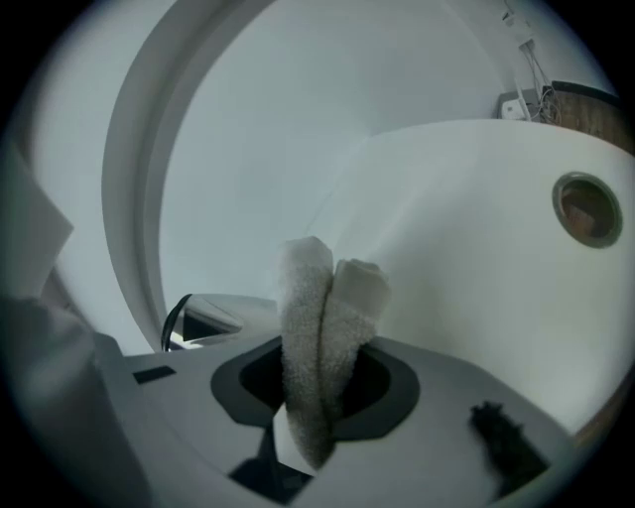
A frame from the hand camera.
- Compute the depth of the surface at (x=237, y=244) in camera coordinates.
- 522 millimetres.
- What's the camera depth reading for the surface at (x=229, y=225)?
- 477 millimetres.
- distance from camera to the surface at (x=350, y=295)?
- 77 millimetres.
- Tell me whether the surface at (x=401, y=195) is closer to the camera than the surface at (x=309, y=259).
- No.
